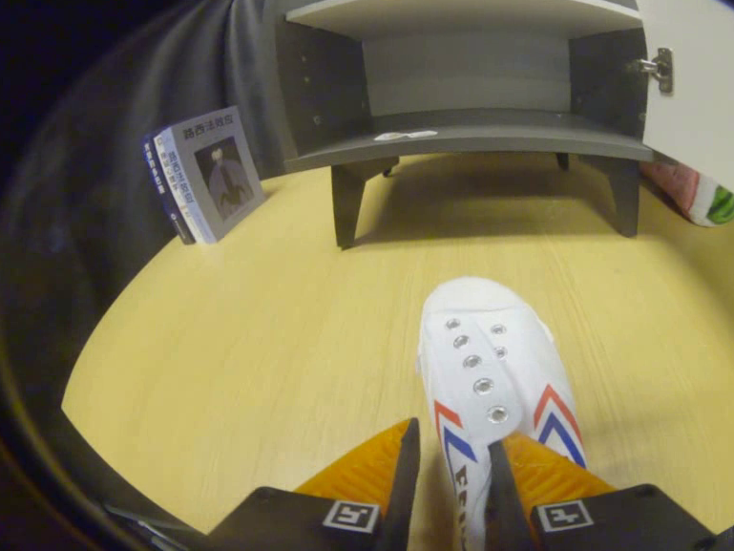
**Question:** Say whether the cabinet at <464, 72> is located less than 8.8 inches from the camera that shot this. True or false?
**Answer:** false

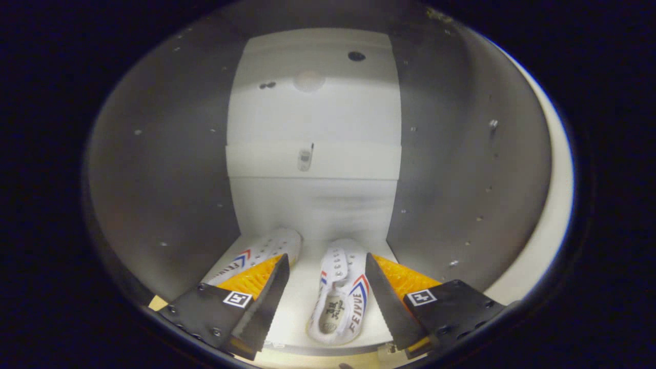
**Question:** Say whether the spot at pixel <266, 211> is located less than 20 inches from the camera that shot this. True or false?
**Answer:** true

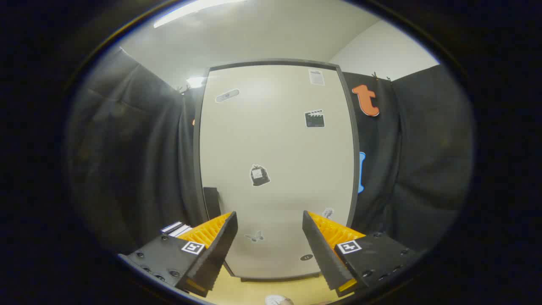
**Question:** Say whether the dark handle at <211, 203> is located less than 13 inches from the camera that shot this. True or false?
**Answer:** true

